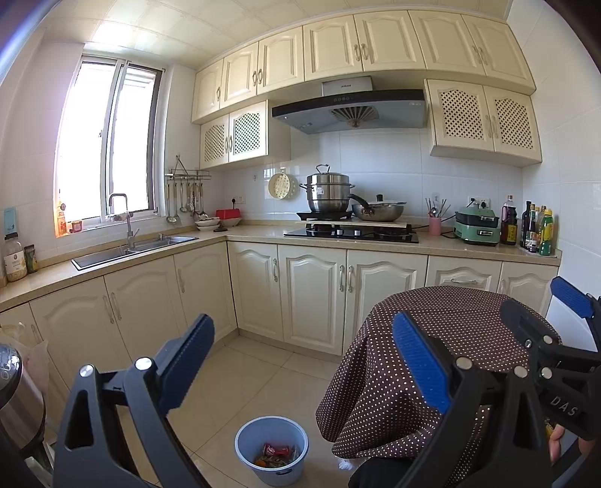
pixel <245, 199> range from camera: 2.094 m
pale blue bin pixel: <271, 449>
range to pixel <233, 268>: 1.548 m
